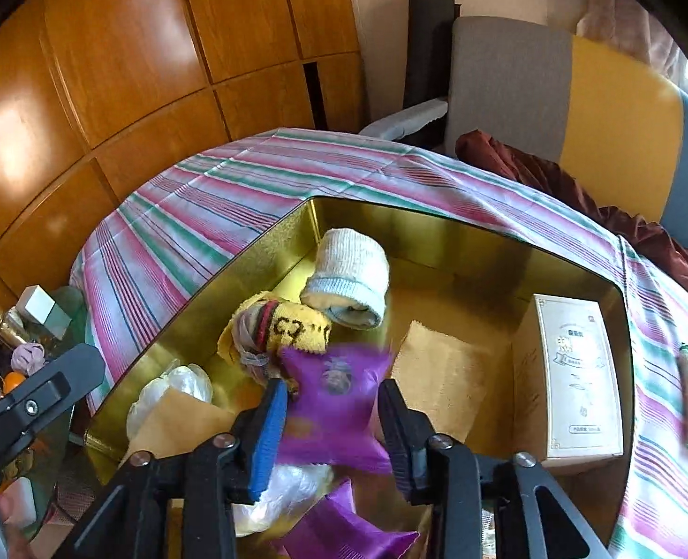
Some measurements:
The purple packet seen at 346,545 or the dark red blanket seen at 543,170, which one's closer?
The purple packet.
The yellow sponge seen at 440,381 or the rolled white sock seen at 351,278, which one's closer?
The yellow sponge.
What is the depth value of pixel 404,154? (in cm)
40.8 centimeters.
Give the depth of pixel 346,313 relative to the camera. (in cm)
19.0 centimeters.
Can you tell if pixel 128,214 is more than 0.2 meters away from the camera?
Yes.
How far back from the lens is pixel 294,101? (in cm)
89.3 centimeters.
